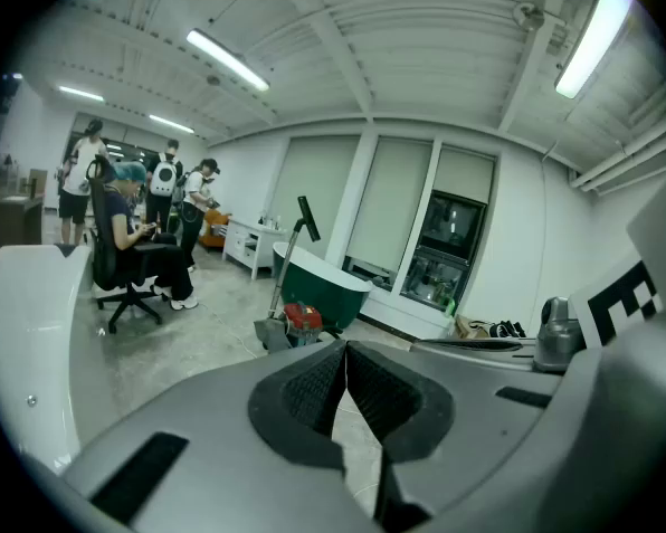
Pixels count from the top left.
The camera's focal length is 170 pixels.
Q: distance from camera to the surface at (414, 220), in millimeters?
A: about 1936mm
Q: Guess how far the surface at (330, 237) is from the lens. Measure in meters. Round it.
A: about 2.48m
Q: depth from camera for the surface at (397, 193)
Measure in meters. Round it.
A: about 2.01m
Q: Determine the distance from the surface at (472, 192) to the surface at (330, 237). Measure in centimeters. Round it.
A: about 203cm
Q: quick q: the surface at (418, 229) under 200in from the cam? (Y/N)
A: Y
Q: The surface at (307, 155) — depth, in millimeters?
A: about 2593mm
